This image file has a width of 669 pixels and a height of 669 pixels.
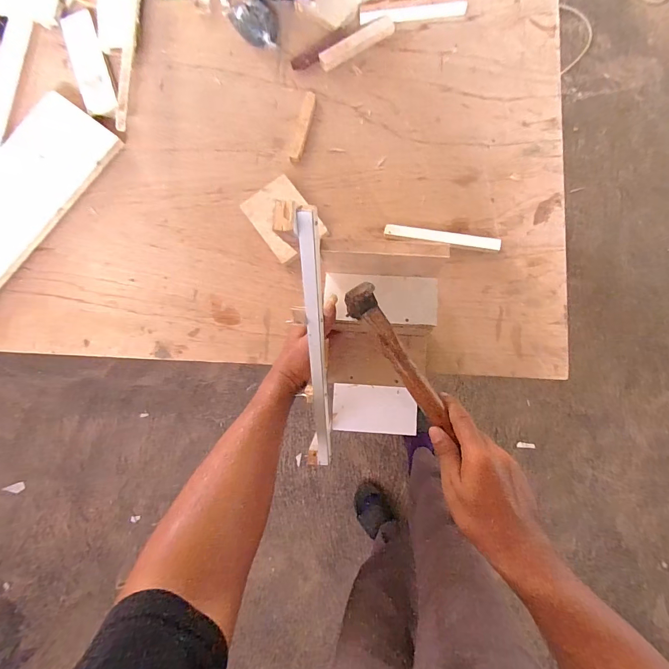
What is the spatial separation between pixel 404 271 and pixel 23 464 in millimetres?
1480

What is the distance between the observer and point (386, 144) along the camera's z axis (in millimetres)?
604

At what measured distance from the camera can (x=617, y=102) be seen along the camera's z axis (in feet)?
4.009

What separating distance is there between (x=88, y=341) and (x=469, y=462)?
0.591 meters

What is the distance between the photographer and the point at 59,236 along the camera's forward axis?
24.53 inches

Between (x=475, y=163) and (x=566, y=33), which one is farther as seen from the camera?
(x=566, y=33)

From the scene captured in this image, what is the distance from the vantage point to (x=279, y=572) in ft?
3.937

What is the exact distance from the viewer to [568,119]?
1259 mm

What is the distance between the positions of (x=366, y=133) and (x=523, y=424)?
1036 millimetres

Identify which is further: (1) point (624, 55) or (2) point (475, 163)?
(1) point (624, 55)

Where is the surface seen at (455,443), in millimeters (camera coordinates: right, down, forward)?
(128, 115, 383)

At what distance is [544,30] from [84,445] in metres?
1.612

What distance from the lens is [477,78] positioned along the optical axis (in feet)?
1.919

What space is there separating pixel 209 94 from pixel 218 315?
38.9 cm

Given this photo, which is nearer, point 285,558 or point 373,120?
point 373,120

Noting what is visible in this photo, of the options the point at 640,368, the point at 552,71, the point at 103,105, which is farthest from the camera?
the point at 640,368

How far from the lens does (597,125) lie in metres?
1.233

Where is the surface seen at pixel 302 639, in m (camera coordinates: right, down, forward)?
(-0.098, 0.949, 1.156)

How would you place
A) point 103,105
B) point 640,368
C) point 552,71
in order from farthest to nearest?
1. point 640,368
2. point 103,105
3. point 552,71

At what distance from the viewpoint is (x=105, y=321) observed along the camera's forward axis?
60.0 cm

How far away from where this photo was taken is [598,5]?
47.94 inches

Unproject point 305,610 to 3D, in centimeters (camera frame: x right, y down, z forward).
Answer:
(-9.0, 87.4, 117.4)

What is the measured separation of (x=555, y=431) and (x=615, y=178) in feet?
2.906
